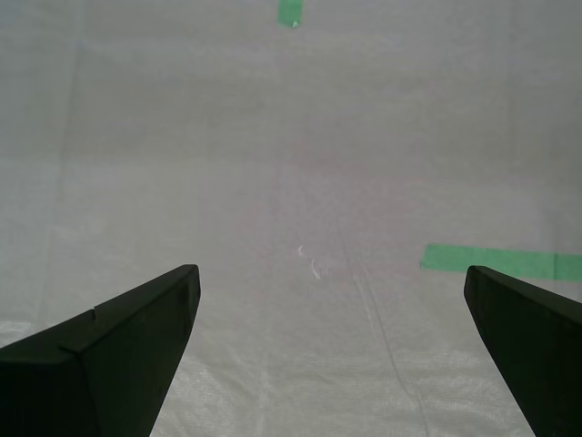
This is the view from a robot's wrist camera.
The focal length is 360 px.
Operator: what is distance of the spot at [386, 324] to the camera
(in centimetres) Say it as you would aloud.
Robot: twenty-five centimetres
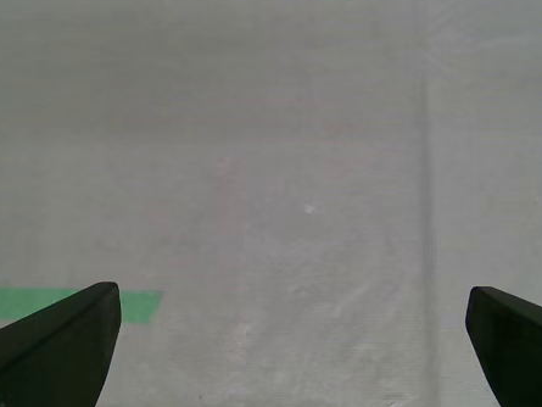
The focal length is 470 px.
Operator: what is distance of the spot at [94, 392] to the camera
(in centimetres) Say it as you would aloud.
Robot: nine centimetres
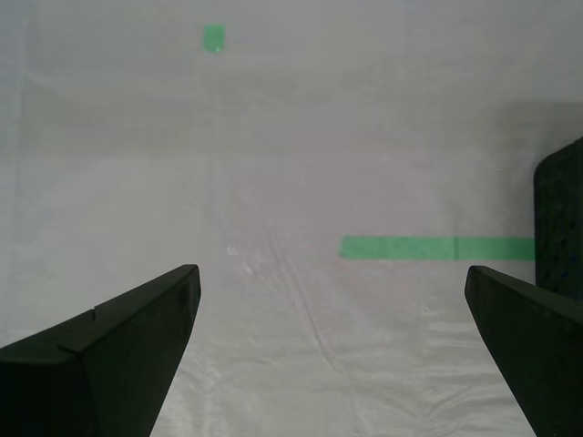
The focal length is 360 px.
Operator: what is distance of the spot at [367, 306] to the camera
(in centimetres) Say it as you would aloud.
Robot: twenty-nine centimetres
